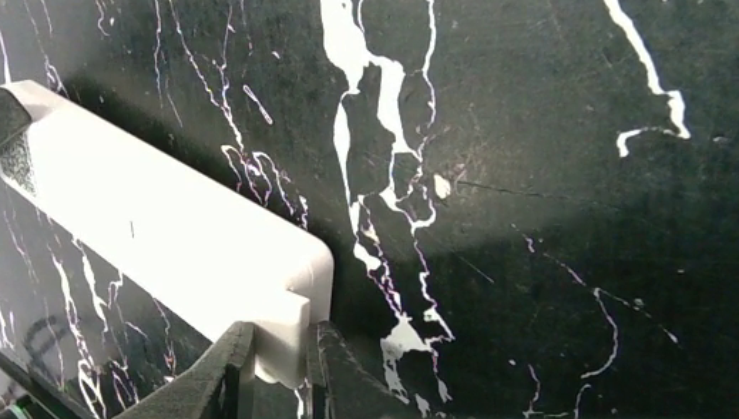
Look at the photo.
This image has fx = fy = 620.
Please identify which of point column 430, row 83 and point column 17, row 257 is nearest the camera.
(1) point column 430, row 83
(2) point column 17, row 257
1
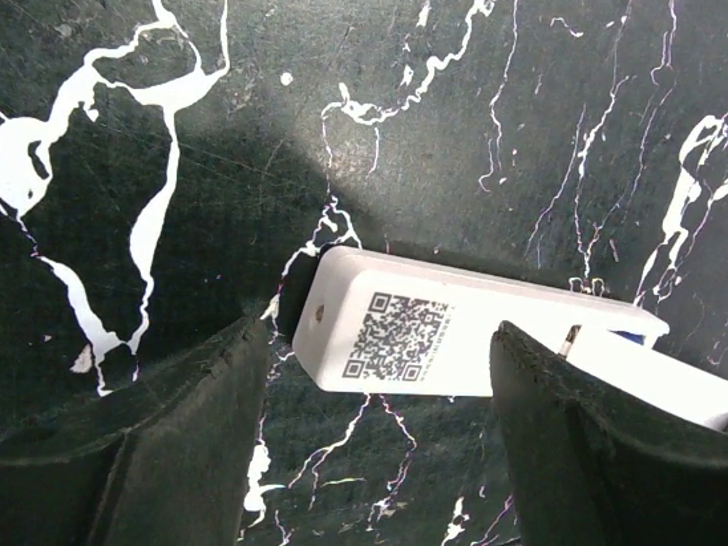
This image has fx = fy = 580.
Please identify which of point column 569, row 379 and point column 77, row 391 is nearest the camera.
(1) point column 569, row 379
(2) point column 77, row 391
1
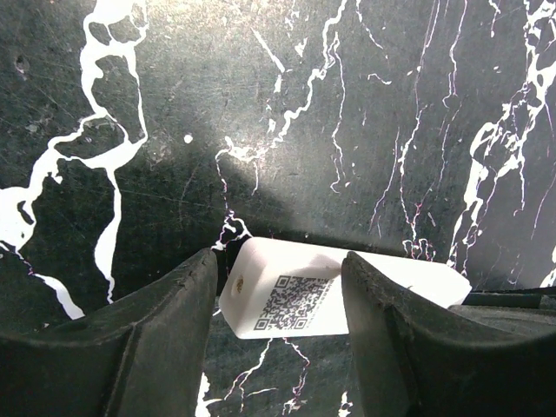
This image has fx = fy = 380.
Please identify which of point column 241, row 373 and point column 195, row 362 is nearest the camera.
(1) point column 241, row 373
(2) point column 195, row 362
2
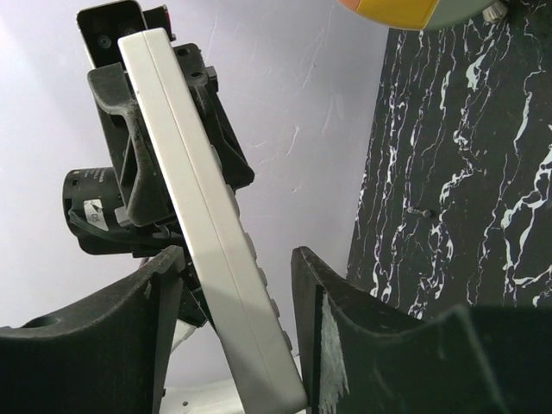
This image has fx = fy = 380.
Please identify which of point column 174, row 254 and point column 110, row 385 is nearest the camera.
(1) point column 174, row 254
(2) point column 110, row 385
2
